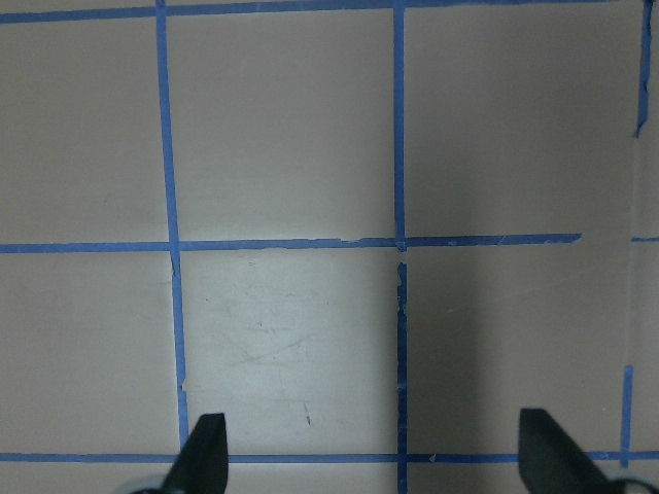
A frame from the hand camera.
How far away from the viewer does the spot at column 563, row 332 sit? Round it.
Around 50 cm
what is distance of the spot at column 538, row 20 to the camera
Round it.
Around 47 cm
distance from camera to the spot at column 34, row 295? Round it.
Around 52 cm
Is the spot at column 224, row 477 farther from the camera than the spot at column 165, row 54, or is it the other way around?
The spot at column 165, row 54
Let me know the depth of the spot at column 530, row 215. Round it.
Around 49 cm
Find the real distance, not the image one, between the spot at column 530, row 215 and the spot at column 224, row 477. Round it.
Around 44 cm
For this image, determine the depth of the spot at column 383, row 185. Round it.
Around 49 cm
Next, the distance between the spot at column 563, row 332 and the spot at column 165, row 54. Round it.
Around 51 cm
